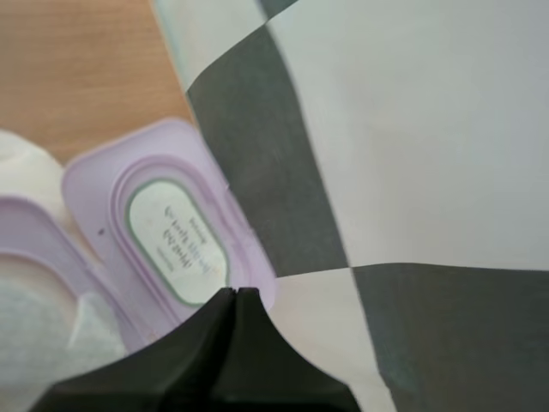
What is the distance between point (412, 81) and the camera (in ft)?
0.470

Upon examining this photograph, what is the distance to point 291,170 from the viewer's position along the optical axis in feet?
0.707

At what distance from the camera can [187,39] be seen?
0.237 meters

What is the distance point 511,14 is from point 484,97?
26mm

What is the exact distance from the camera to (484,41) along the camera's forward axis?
117 mm

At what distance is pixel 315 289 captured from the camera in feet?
0.743

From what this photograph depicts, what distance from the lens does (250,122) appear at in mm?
226

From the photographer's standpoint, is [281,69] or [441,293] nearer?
[441,293]

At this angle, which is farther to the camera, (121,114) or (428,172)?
(121,114)

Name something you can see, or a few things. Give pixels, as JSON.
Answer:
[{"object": "purple lid", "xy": [168, 233]}]

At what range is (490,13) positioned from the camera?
0.114 meters

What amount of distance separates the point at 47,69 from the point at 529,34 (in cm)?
23.3

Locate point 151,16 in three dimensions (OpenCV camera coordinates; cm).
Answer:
(-9.4, -14.4, 24.7)

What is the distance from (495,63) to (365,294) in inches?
5.25

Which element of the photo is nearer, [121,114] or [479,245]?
[479,245]

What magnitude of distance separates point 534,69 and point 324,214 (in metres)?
0.123

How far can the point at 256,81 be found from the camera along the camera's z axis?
0.212 m

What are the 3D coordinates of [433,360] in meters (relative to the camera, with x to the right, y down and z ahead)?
(0.079, 0.076, 0.166)
